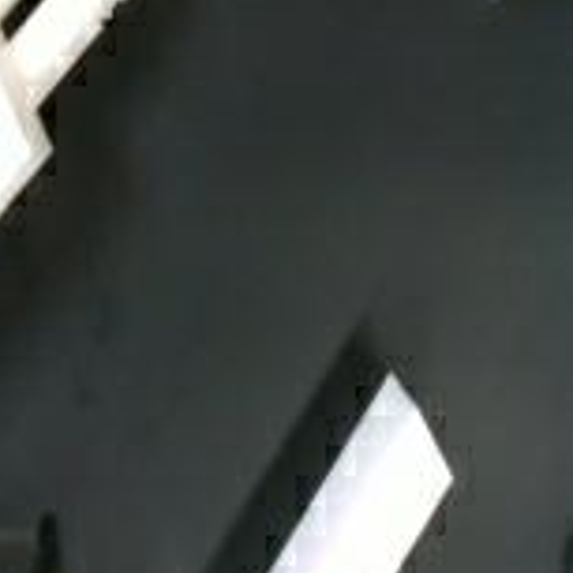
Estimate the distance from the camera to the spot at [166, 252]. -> 8.8 inches
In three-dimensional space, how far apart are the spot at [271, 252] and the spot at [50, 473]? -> 3.8 inches
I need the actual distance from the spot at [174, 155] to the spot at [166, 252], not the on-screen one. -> 0.8 inches
